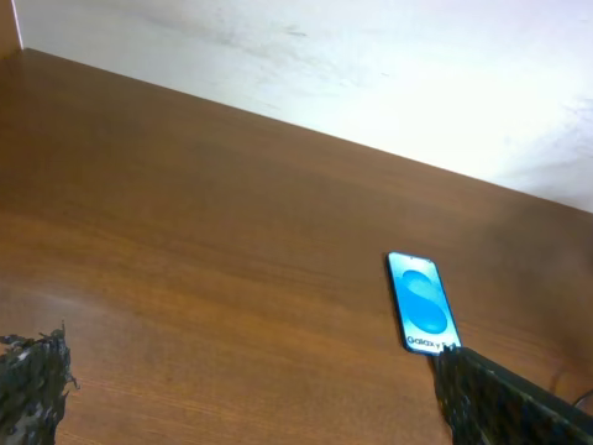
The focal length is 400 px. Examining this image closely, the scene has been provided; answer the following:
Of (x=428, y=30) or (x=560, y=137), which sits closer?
(x=428, y=30)

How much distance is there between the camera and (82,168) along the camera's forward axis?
54.5 cm

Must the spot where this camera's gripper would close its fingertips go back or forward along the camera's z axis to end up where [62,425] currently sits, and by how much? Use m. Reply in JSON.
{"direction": "forward", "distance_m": 0.223}

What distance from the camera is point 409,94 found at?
759mm

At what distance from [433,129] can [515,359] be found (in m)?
0.446

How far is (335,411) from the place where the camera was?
40.5cm

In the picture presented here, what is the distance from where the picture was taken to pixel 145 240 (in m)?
0.486

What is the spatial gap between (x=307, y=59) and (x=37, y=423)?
733 mm

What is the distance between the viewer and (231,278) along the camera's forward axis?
0.484 metres

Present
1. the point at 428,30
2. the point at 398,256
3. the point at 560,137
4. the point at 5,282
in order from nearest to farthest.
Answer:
the point at 5,282
the point at 398,256
the point at 428,30
the point at 560,137

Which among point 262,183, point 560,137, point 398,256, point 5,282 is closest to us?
point 5,282

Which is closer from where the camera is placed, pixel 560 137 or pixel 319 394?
pixel 319 394

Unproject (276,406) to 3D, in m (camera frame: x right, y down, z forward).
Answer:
(-0.020, 0.178, 0.388)

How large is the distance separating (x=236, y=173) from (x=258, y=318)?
0.882 ft

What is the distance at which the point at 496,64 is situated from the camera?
0.715 meters

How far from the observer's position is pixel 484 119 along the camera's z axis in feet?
2.555

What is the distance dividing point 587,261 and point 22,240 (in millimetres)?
887

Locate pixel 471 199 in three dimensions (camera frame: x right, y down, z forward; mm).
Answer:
(330, -44, 793)

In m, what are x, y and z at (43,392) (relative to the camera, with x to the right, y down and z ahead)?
(-0.058, 0.039, 0.086)

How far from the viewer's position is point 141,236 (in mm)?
488

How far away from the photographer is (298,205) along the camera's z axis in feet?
2.058

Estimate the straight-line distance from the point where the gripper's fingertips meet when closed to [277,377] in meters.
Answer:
0.341

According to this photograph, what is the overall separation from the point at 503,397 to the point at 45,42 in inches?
36.42

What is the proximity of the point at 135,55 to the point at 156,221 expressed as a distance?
0.412 m

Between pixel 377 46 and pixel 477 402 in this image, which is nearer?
pixel 477 402

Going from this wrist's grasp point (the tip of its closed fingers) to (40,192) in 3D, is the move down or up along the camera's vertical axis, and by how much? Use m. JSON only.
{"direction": "up", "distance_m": 0.073}

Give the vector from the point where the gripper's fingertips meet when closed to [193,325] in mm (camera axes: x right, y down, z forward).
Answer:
(-102, 77, 328)
